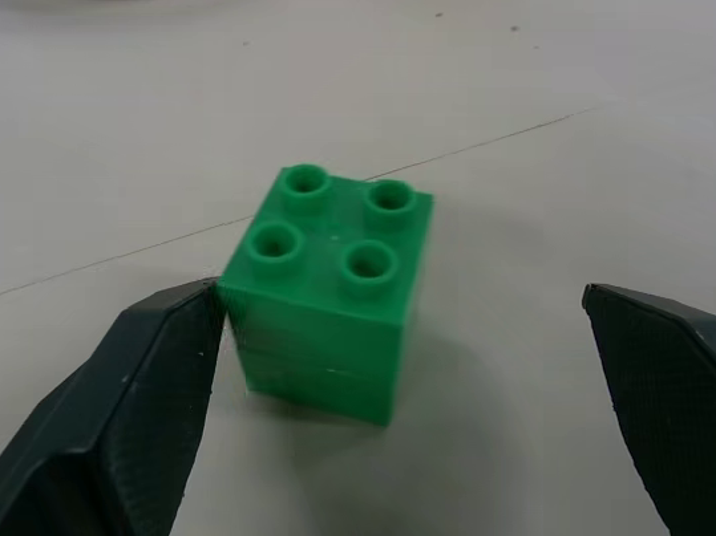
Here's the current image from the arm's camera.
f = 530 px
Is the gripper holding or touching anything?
The gripper is open and not gripping anything, though its left finger looks very close to a green block and may be touching it.

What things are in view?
Green toy block, two dark gripper fingers, pale surface

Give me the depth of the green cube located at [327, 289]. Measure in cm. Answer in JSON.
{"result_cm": 9.3}

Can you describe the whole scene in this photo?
A green toy building block with four round, hollow studs on top sits on a pale surface. Two dark gripper fingers come in from the lower left and right, with the block nearer the left one. A thin dark line runs across the surface behind the block, and a few small specks are visible near the top.

